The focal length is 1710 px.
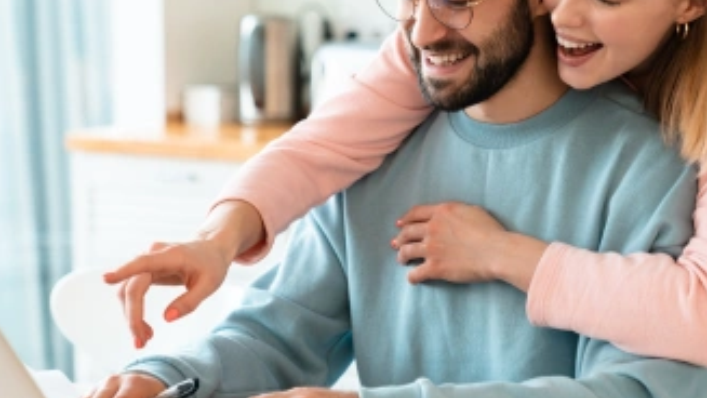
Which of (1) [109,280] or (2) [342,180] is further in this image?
(2) [342,180]

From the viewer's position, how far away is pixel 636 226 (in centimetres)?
159

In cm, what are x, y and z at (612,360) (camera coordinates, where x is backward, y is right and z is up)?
(-152, 23, -14)

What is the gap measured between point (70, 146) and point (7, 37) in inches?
14.6

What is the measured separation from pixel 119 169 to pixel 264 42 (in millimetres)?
433

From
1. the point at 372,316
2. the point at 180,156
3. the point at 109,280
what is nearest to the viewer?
the point at 109,280

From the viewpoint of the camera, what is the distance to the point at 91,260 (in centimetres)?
361

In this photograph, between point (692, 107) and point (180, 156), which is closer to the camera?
point (692, 107)

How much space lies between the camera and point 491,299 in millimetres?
1667

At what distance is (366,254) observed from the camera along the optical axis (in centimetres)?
178

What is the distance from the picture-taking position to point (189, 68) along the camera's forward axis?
384 cm

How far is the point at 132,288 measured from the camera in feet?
4.96

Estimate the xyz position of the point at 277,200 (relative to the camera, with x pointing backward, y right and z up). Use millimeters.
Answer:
(-1747, -77, -1)

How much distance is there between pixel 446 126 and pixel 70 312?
62cm

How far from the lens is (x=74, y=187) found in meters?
3.60

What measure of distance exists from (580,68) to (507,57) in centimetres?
9

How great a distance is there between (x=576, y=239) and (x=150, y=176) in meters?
1.93

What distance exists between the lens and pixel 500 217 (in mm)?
1694

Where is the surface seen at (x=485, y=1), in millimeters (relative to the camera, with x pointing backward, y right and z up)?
(-1653, 127, 191)

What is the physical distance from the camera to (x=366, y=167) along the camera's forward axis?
5.88 ft

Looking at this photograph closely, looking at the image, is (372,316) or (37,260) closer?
(372,316)

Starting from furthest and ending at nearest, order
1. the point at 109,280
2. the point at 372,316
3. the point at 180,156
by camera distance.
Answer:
the point at 180,156 → the point at 372,316 → the point at 109,280

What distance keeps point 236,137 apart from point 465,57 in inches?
71.6
